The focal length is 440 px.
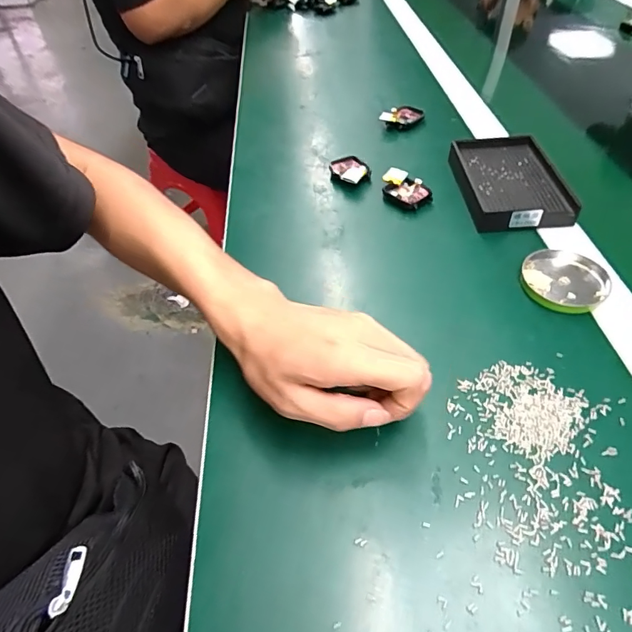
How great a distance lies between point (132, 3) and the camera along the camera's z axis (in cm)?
74.2

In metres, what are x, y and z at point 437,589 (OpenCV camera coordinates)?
(0.064, 0.143, 0.231)

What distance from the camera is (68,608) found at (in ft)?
0.921

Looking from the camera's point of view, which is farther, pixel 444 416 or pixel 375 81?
pixel 375 81

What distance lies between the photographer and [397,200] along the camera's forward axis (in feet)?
1.462

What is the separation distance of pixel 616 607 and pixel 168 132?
3.409 ft

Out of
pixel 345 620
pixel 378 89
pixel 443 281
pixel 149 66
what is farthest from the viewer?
pixel 149 66

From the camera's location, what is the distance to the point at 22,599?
11.23 inches

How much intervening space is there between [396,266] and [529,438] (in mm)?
184

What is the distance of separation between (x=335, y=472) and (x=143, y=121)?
0.979 meters

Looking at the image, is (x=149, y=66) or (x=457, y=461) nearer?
(x=457, y=461)

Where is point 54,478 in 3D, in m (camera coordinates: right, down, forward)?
(-0.218, 0.135, 0.366)

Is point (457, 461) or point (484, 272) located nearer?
point (457, 461)

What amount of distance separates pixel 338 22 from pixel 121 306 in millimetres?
1022

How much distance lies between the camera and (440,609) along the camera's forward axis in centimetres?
22.6

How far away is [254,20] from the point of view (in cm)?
90.2

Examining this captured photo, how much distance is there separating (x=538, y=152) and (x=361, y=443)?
0.378 metres

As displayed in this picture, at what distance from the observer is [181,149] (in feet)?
3.258

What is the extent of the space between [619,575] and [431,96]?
0.579 m

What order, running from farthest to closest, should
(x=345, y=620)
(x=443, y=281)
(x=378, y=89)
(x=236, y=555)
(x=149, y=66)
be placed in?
(x=149, y=66)
(x=378, y=89)
(x=443, y=281)
(x=236, y=555)
(x=345, y=620)

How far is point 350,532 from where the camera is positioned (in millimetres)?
252

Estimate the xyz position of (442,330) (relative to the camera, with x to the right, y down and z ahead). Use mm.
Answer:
(99, 11, 345)

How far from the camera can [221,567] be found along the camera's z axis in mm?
251
